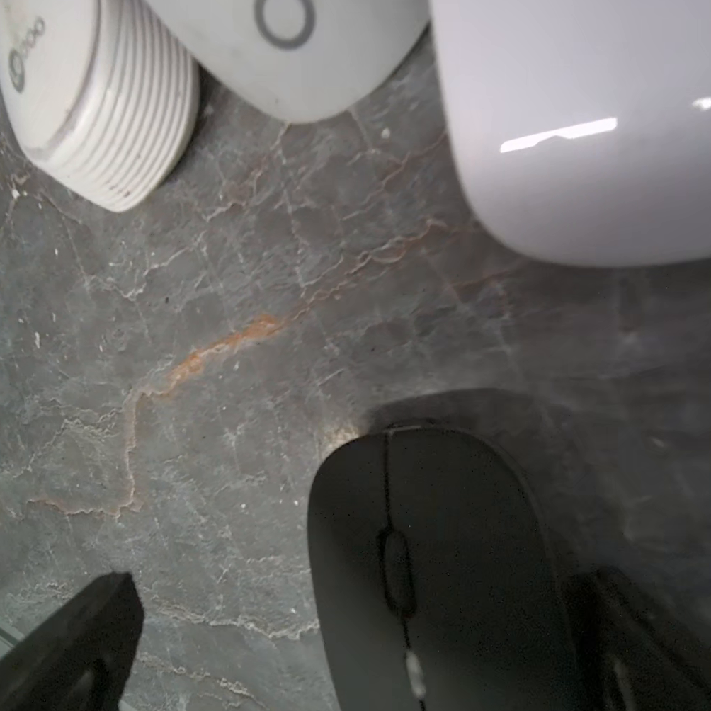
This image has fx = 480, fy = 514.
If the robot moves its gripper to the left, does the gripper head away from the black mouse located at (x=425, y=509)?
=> Yes.
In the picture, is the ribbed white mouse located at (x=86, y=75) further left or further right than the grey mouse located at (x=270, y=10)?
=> Left.
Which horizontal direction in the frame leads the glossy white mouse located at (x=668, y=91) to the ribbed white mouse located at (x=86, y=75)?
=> Left.
